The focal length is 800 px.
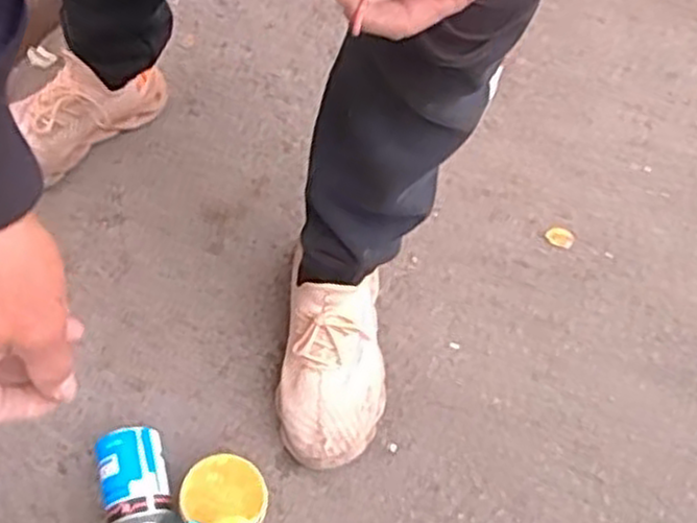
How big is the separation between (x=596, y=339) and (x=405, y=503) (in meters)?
0.318

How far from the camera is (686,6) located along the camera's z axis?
131.0 cm

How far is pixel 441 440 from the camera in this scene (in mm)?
891

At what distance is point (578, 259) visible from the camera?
103.9 centimetres

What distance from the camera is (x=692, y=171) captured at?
1140 mm

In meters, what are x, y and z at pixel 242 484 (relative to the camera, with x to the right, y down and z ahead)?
(-0.104, 0.218, 0.766)

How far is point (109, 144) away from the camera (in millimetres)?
1037

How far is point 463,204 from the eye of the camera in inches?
42.16

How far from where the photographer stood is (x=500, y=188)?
43.02 inches

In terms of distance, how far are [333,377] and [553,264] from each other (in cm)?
35.1

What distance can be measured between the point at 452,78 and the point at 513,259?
482 millimetres

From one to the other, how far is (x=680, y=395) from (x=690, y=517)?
14.6 centimetres

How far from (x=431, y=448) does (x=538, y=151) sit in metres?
0.468

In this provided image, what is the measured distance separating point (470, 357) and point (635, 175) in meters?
0.381

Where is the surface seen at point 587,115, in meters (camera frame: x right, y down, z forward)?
(0.340, -0.207, 1.175)

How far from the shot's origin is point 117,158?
103.7cm

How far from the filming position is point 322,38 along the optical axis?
119.1cm

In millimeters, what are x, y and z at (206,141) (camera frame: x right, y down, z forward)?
(-195, -161, 1077)
